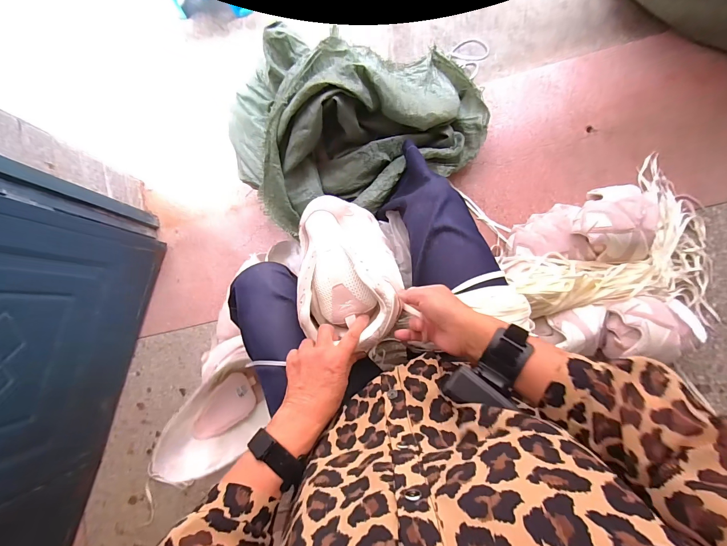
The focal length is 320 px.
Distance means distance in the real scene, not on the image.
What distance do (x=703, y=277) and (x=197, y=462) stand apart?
1.225 meters

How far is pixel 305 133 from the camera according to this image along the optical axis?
686 millimetres

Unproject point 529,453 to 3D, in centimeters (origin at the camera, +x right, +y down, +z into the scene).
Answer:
(11.3, 12.2, 21.6)

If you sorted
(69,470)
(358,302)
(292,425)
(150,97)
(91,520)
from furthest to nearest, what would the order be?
(150,97) > (91,520) > (69,470) > (358,302) > (292,425)

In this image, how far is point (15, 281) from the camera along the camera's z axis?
640 millimetres

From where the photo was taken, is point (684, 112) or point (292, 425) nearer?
point (292, 425)

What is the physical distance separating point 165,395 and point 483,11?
1.537m

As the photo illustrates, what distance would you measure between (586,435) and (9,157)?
3.465ft

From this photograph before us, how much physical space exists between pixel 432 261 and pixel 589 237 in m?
0.423

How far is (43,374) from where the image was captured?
0.710 m

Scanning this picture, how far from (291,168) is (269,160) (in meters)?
0.050

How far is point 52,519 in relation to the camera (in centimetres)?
81.0

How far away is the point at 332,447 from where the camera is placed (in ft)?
1.057

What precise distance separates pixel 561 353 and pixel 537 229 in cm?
53.1

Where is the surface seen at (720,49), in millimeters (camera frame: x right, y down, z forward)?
(976, -611, 870)

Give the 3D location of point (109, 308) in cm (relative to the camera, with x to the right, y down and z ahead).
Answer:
(-67.1, 9.3, 83.9)

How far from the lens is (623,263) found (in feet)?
2.225

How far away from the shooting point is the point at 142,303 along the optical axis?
3.133ft

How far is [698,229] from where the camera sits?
838mm

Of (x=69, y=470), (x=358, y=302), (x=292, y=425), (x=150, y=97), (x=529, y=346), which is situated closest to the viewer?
(x=529, y=346)

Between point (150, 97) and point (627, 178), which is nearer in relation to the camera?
point (627, 178)

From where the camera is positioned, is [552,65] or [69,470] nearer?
[69,470]

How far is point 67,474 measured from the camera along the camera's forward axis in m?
0.812
